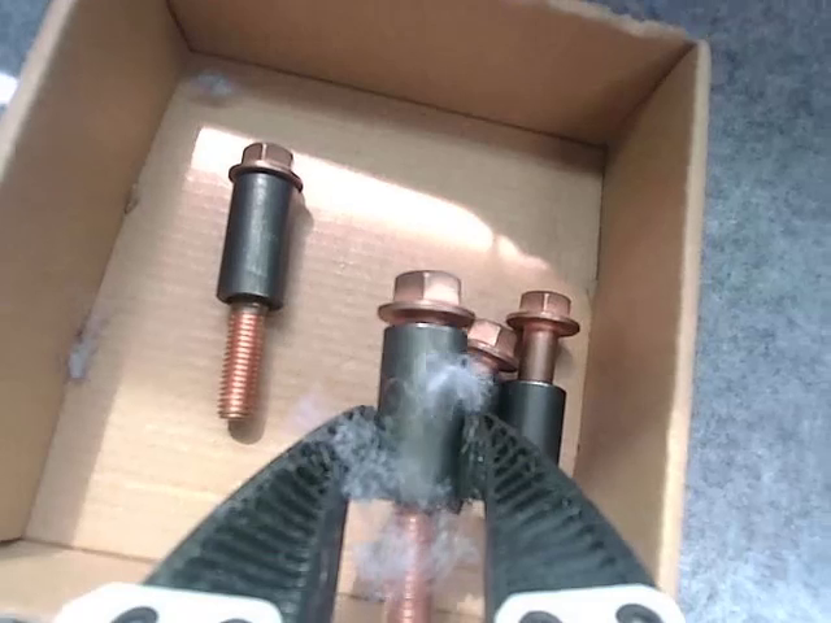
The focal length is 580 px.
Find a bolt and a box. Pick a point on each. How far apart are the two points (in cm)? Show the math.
Bolt: at (543, 321), depth: about 15.9 cm
Box: at (514, 146), depth: about 19.1 cm
Difference in the image plane: about 5.7 cm
Depth difference = 19.1 - 15.9 = 3.2 cm
Total distance = sqrt(difference in the image plane^2 + depth difference^2) = sqrt(5.7^2 + 3.2^2) = 6.5 cm
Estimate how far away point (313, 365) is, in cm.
16.6
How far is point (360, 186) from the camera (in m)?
0.181
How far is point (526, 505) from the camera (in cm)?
9.3
